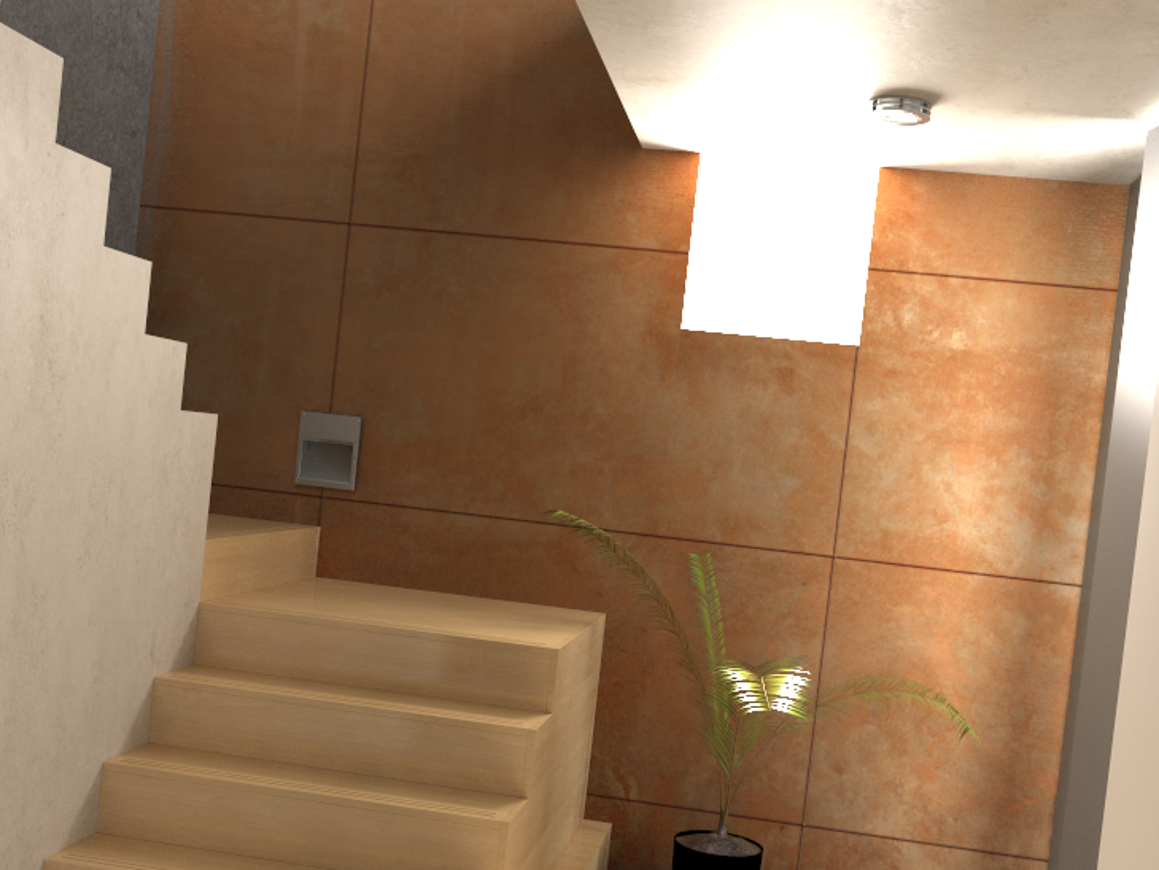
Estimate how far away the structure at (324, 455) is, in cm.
503.7
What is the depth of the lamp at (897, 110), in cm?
391.5
